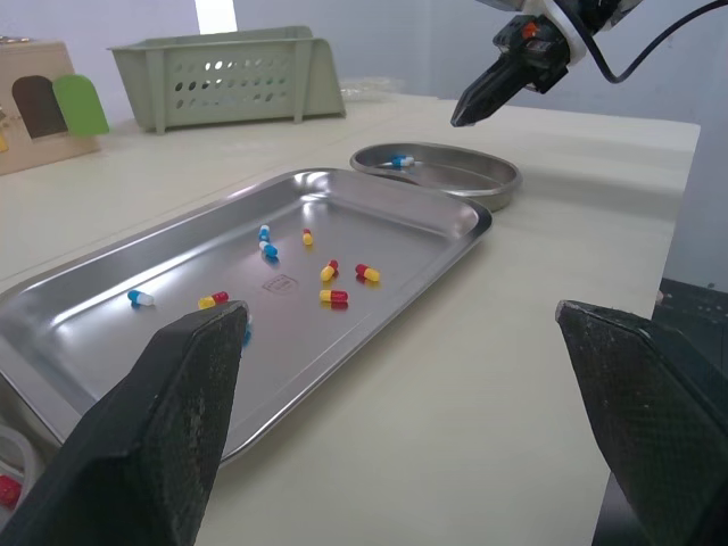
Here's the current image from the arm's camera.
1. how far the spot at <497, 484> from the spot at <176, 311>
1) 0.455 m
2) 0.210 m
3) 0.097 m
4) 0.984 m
2
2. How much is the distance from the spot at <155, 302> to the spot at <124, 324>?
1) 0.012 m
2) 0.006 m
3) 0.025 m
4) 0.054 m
3
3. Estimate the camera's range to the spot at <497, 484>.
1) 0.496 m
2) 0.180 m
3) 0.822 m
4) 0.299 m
2
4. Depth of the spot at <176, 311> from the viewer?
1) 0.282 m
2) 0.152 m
1
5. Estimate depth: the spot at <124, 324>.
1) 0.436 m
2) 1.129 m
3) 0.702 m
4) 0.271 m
4
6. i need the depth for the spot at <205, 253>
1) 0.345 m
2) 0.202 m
1
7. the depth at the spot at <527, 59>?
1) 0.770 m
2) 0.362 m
2
